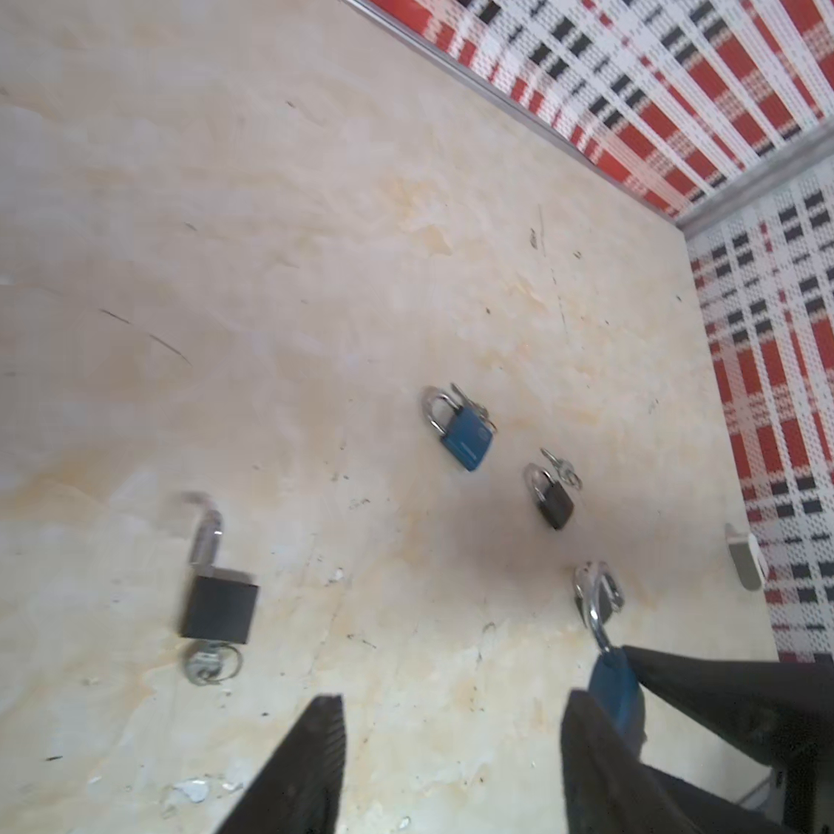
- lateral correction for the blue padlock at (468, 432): right
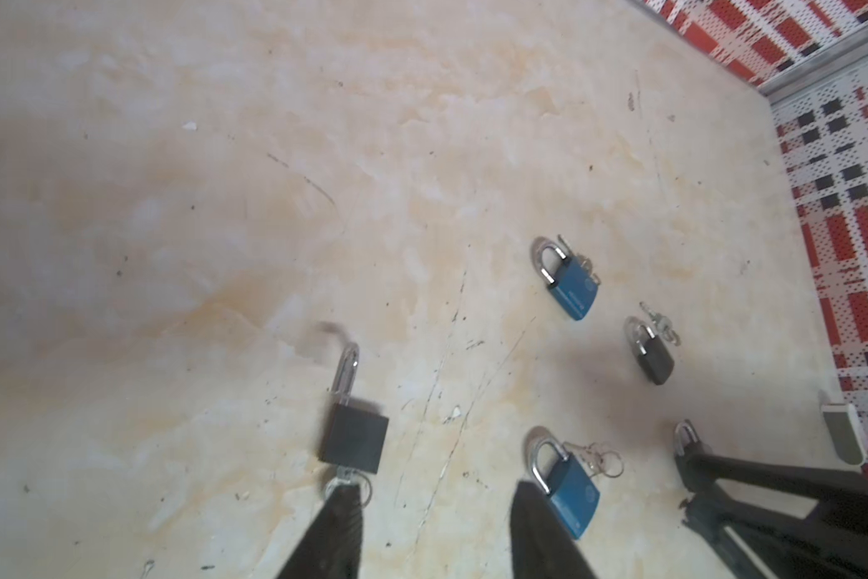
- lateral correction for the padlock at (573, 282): right
